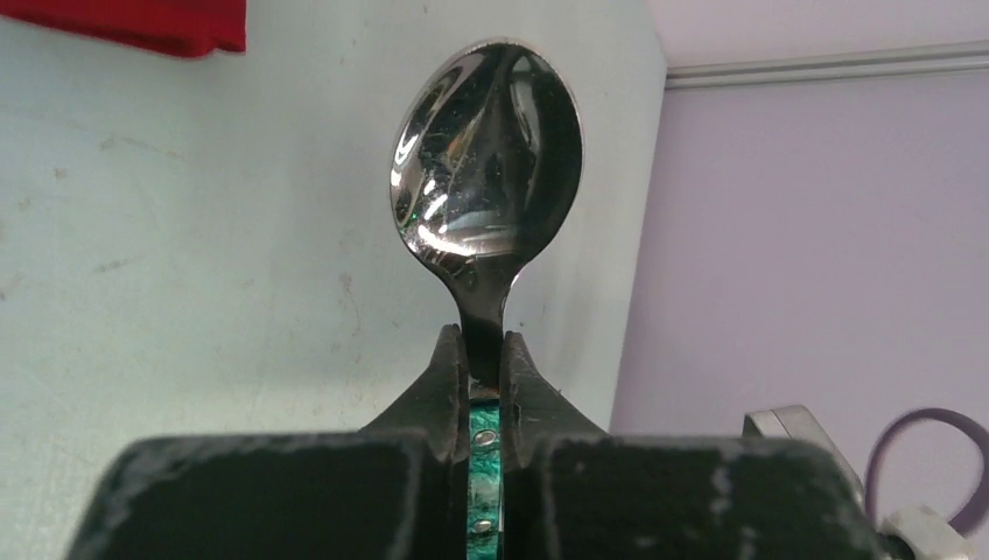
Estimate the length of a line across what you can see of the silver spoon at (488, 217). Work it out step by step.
True size: about 4.3 cm
Opposite edges: (391, 179), (549, 241)
Apparent size = sqrt((549 - 391)^2 + (241 - 179)^2) = 170 px
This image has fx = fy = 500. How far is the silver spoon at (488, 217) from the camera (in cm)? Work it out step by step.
Depth = focal length * true size / apparent size = 500 * 4.3 / 170 = 12.6 cm
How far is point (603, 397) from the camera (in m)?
0.771
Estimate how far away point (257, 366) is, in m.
0.262
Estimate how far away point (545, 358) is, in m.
0.571
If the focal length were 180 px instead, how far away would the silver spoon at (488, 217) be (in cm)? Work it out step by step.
Depth = focal length * true size / apparent size = 180 * 4.3 / 170 = 4.6 cm
